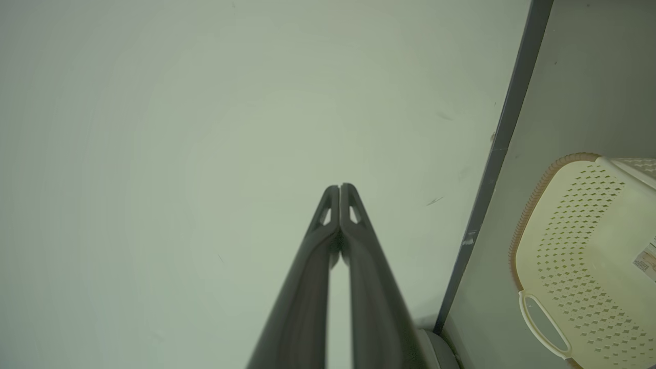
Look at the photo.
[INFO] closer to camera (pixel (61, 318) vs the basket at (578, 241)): The basket at (578, 241)
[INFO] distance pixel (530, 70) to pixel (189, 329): 52.3 in
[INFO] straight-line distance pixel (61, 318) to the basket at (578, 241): 57.2 in
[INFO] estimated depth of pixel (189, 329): 38.0 in
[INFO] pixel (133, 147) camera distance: 20.1 in
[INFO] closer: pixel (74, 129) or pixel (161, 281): Pixel (74, 129)
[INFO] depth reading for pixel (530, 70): 19.7 in
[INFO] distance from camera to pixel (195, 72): 17.5 in
